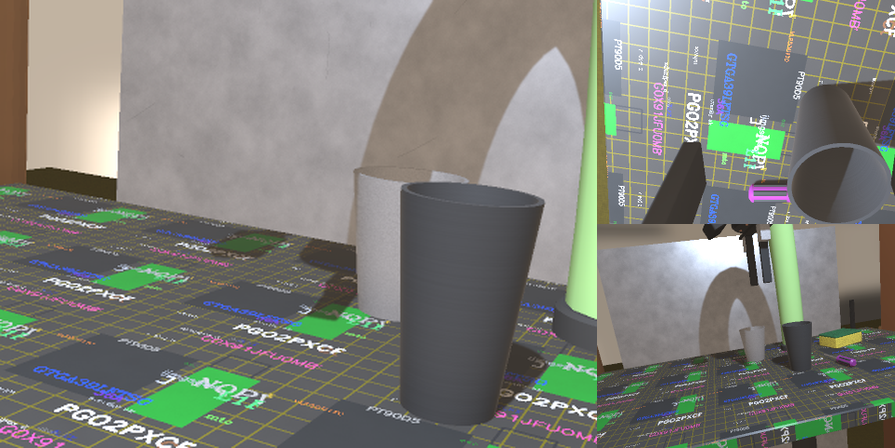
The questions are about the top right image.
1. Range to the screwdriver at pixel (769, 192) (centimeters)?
37.5 centimeters
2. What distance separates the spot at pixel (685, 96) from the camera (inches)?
13.9 inches
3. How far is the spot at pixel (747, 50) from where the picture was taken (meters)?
0.325 meters
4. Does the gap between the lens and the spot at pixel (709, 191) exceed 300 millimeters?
yes
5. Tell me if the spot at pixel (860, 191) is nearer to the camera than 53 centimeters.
yes
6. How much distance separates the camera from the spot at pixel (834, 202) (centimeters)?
27.7 centimeters
